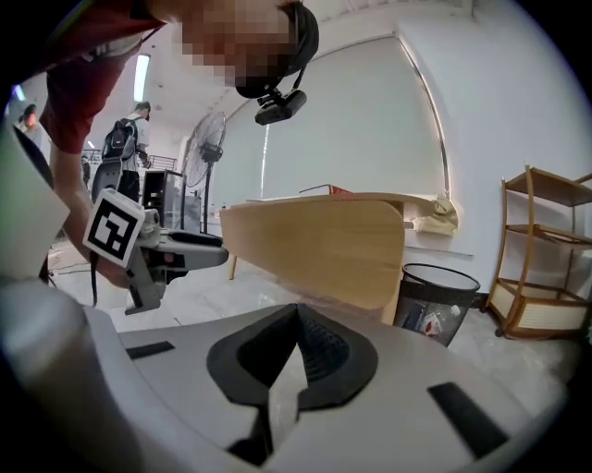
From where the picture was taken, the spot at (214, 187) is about 255.9 centimeters away.
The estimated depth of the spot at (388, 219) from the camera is 11.5 centimeters.
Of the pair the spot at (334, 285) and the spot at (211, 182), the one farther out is the spot at (211, 182).
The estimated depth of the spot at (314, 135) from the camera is 117.5 centimeters.
